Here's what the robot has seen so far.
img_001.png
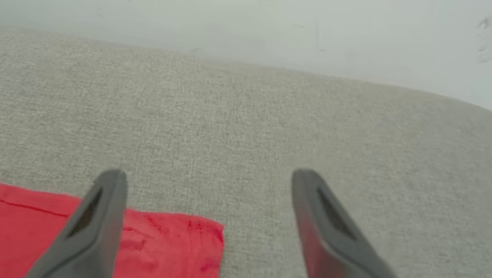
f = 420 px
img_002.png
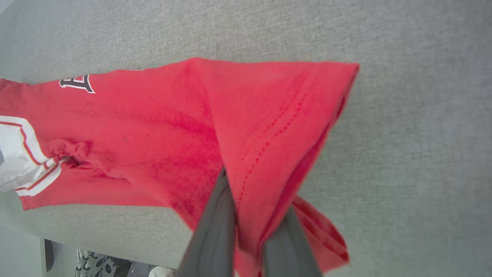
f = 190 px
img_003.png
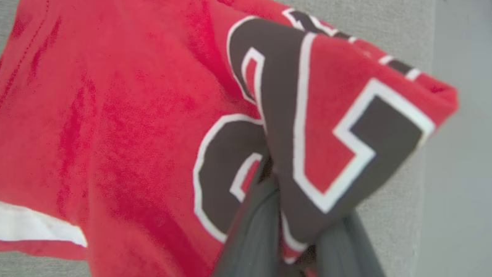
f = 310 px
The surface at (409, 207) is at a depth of 22.7cm.
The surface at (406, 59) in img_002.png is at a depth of 11.5cm.
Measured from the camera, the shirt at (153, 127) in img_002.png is 17.4cm away.
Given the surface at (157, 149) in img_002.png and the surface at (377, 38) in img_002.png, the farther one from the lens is the surface at (157, 149) in img_002.png.
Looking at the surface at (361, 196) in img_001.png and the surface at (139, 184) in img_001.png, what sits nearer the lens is the surface at (139, 184) in img_001.png.
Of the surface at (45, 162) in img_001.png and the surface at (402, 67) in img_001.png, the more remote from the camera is the surface at (402, 67) in img_001.png.
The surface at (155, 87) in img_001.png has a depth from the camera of 30.6cm.
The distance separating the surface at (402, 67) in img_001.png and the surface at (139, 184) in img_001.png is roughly 43.7cm.
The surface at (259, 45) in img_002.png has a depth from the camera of 14.5cm.
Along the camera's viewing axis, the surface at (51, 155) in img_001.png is 22.6cm out.
